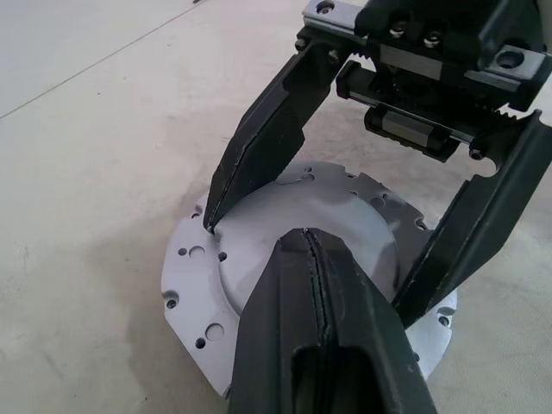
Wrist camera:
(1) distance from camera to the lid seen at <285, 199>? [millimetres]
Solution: 131 millimetres
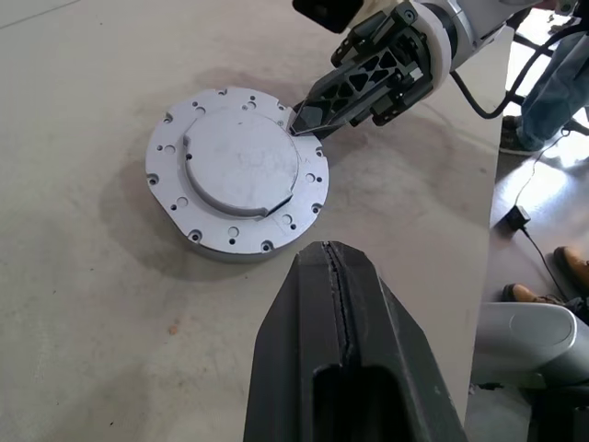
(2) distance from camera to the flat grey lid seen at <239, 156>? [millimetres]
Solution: 189 millimetres
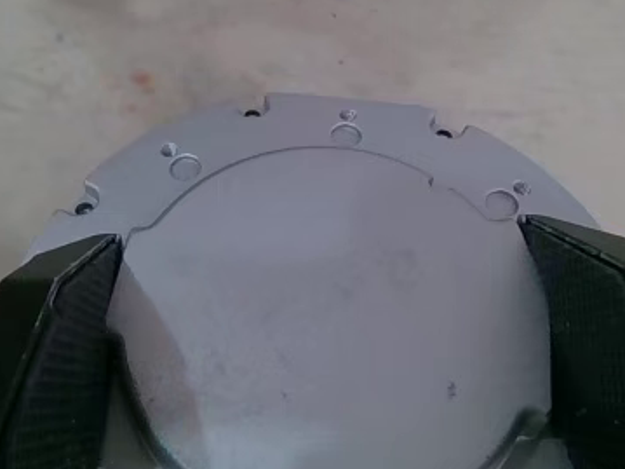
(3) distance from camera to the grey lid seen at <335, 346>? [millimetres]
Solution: 92 millimetres
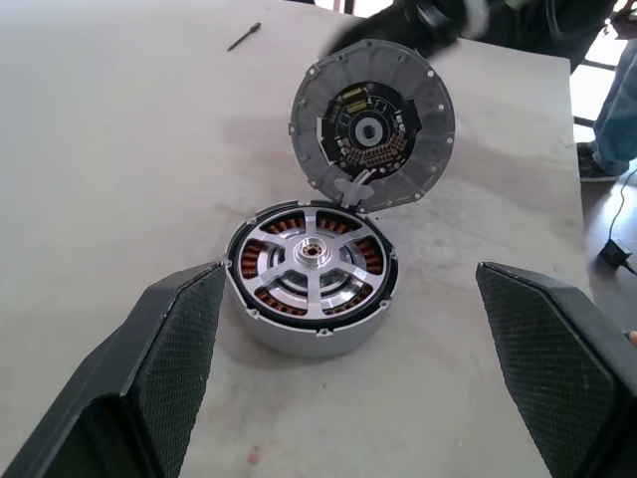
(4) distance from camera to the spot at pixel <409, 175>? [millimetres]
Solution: 214 millimetres
